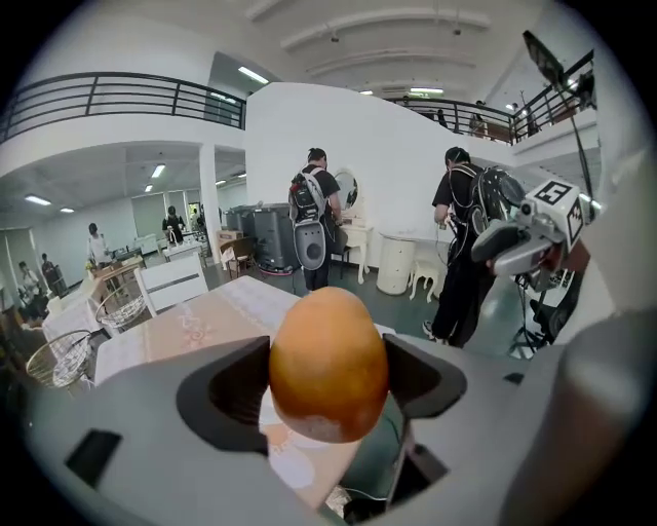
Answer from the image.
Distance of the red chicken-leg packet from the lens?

I don't see the red chicken-leg packet anywhere in the frame.

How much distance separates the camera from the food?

Around 0.06 metres.

